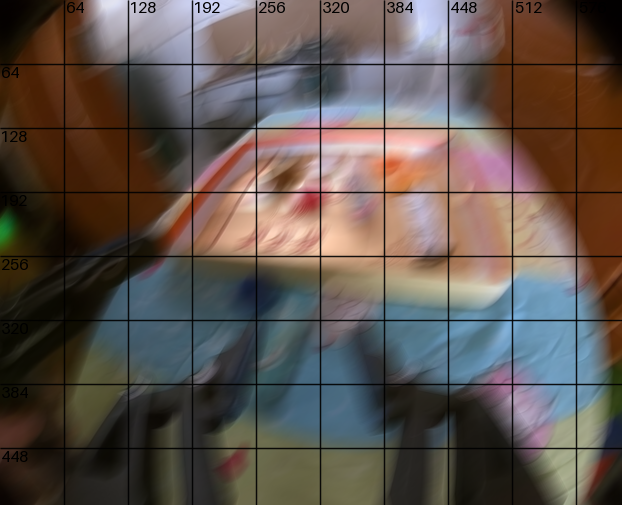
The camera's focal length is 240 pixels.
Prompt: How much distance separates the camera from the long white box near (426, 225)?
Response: 0.179 meters

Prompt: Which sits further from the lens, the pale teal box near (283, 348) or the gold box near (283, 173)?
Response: the gold box

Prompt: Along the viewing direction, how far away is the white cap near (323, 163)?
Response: 0.264 meters

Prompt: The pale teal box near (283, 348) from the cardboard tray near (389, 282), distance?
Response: 0.081 meters

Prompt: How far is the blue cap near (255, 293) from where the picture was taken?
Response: 0.181 meters

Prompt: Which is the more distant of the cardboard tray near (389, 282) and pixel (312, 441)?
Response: the cardboard tray near (389, 282)

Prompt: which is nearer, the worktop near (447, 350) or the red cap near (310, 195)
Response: the worktop

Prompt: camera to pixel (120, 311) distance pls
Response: 0.204 meters

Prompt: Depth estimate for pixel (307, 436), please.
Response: 0.117 meters

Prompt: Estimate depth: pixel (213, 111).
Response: 1.559 meters

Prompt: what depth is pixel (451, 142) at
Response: 0.237 meters

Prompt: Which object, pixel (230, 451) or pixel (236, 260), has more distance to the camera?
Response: pixel (236, 260)

